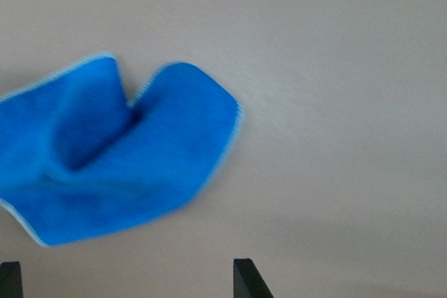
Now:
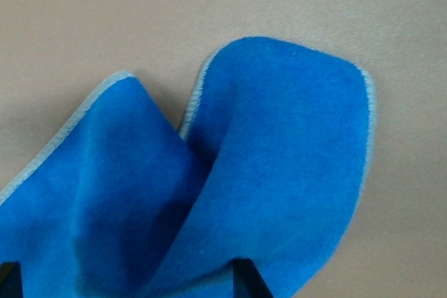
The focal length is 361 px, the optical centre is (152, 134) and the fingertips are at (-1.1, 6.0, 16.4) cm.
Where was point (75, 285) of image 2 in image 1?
[36, 162]
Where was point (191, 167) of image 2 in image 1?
[127, 123]
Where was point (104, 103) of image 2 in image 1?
[90, 67]
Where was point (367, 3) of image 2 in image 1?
[260, 72]
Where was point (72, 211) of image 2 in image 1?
[50, 120]
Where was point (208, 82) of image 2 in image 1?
[156, 79]
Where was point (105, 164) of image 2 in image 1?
[79, 102]
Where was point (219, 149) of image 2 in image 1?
[145, 116]
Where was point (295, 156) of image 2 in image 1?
[184, 137]
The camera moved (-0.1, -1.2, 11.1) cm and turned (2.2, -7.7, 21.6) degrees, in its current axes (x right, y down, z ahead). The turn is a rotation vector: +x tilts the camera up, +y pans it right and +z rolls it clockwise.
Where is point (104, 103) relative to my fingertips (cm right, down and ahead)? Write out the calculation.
Same point in image 1: (90, 67)
Lens distortion: small
With the camera's turn undone = (90, 67) rotated by (-2.2, 7.7, -21.6) degrees = (121, 100)
Disparity in x = 121 - 104 = 17 px
Pixels from centre = 121 - 152 = -31 px
Depth = (focal length * move right - pixels from centre * move ahead) / disparity = (361 * (-0.1) - (-31) * 11.1) / 17 = (-36.1 - (-344.1)) / 17 = 308 / 17 = 18.1 cm
Right of the camera = (x - centre x) * depth / focal length = (104 - 152) * 18.1 / 361 = -2.4 cm
Down from the camera = (y - centre y) * depth / focal length = (103 - 134) * 18.1 / 361 = -1.6 cm
From the fingertips = (right, down, depth) - fingertips = (-2.4, -1.6, 18.1) - (-1.1, 6.0, 16.4) = (-1.3, -7.6, 1.7) cm
Between the fingers? no
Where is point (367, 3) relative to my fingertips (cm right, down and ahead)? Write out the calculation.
Same point in image 1: (260, 72)
Lens distortion: small
With the camera's turn undone = (260, 72) rotated by (-2.2, 7.7, -21.6) degrees = (283, 37)
Disparity in x = 283 - 367 = -84 px
Pixels from centre = 283 - 152 = 131 px
Depth = (focal length * move right - pixels from centre * move ahead) / disparity = (361 * (-0.1) - 131 * 11.1) / (-84) = (-36.1 - 1454.1) / (-84) = -1490.2 / (-84) = 17.7 cm
Right of the camera ≈ 10.7 cm
Down from the camera ≈ -6.5 cm
From the fingertips = (right, down, depth) - fingertips = (10.7, -6.5, 17.7) - (-1.1, 6.0, 16.4) = (11.8, -12.5, 1.3) cm
Between the fingers? no
